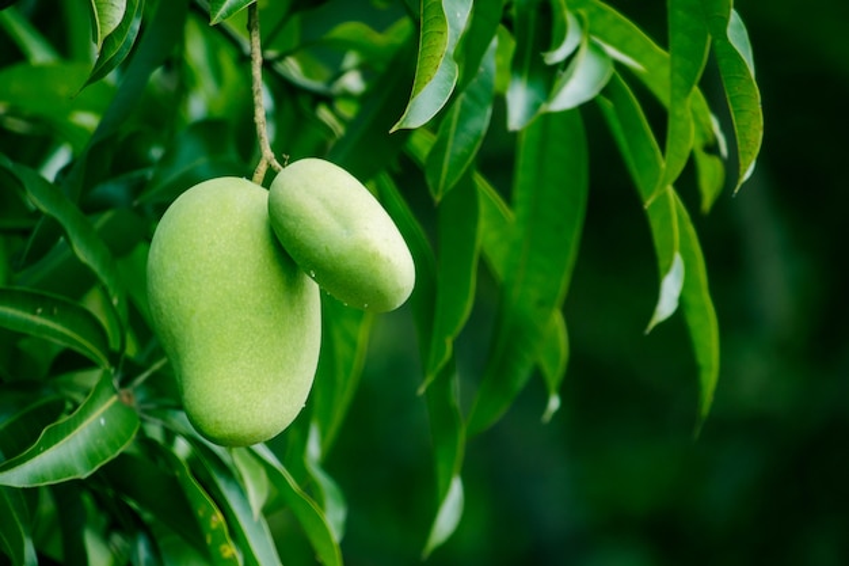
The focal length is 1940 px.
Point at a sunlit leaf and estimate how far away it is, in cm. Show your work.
Location: (536, 257)
Edges: (484, 428), (568, 113)
Size in pixels = √((568 − 484)² + (428 − 113)²) = 326 px
Physical size ≈ 16.0 cm
Depth = focal length × physical size ÷ size in pixels = 1940 × 16.0 ÷ 326 = 95.2 cm
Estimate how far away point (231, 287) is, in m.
0.711
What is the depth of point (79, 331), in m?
0.836
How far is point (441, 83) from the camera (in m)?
0.723
